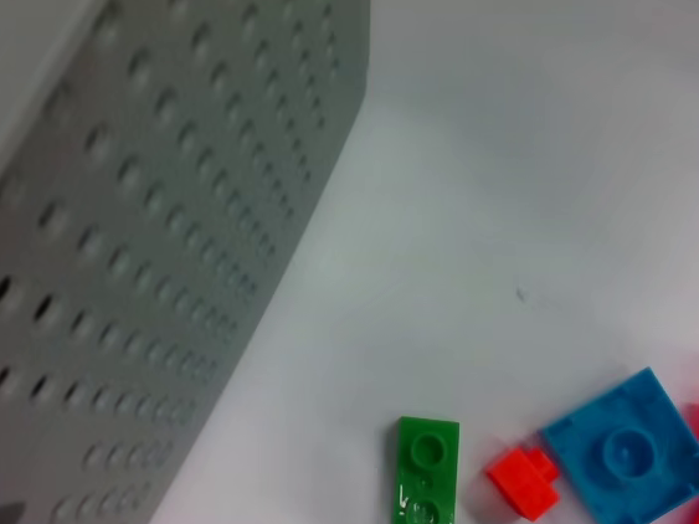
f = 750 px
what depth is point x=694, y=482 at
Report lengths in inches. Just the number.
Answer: 7.5
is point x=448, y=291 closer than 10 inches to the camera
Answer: Yes.
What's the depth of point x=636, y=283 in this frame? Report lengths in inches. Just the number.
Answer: 8.3
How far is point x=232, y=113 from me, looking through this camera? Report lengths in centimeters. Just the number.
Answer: 12.3
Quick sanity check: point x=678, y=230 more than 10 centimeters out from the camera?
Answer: Yes.
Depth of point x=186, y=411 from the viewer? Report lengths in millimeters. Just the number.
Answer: 175
